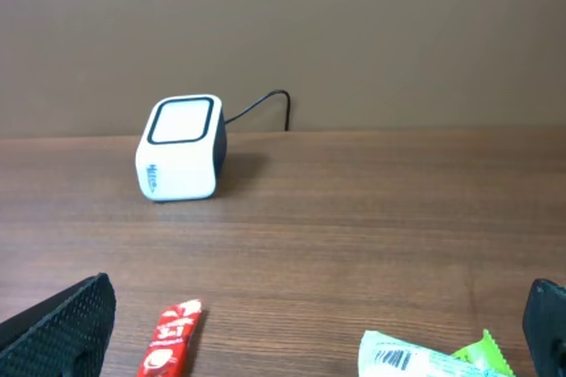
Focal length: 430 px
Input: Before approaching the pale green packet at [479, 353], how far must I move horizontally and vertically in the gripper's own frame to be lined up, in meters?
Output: right: 0.102 / down: 0.165
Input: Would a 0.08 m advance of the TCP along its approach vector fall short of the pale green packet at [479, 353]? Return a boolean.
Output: True
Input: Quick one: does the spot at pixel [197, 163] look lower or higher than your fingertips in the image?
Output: Higher
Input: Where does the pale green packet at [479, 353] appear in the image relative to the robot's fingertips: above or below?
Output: Below
